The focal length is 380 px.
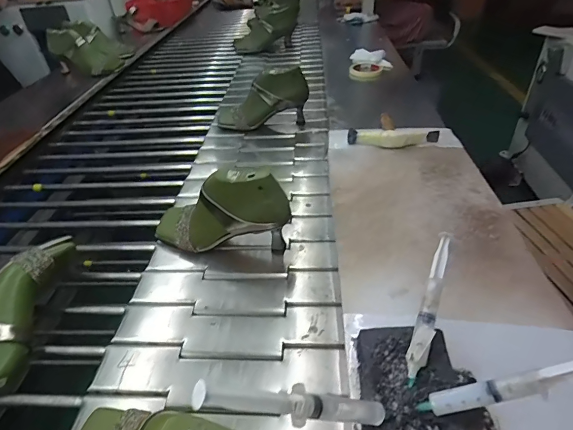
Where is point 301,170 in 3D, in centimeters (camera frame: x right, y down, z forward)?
(3.1, -9.1, 78.9)

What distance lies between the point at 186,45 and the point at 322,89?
963 millimetres

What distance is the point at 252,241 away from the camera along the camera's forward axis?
626mm

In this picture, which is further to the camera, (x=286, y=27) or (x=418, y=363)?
(x=286, y=27)

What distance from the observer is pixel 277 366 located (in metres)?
0.450

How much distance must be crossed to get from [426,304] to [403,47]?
209.9 cm

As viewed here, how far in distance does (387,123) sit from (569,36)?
126.1cm

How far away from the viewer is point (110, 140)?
1.007 m

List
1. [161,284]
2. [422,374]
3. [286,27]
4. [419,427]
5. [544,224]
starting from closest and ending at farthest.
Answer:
[419,427]
[422,374]
[161,284]
[544,224]
[286,27]

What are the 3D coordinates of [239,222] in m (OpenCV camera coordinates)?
(-0.068, 0.010, 0.554)

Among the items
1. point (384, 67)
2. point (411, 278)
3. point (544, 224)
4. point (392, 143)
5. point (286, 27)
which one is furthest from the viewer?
point (286, 27)

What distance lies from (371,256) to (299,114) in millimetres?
554

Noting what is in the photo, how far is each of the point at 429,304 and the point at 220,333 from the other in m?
0.266

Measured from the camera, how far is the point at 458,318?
422mm

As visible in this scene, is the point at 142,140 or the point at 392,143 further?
the point at 142,140

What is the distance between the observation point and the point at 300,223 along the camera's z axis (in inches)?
25.72

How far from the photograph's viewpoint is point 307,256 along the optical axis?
1.935 ft

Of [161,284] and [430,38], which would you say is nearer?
[161,284]

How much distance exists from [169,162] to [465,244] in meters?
0.644

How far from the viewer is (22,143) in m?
0.881

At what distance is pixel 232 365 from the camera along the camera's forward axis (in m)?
0.456

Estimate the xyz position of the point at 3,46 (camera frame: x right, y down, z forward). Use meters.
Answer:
(-1.264, -0.751, 1.708)

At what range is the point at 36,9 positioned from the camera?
5.342 feet
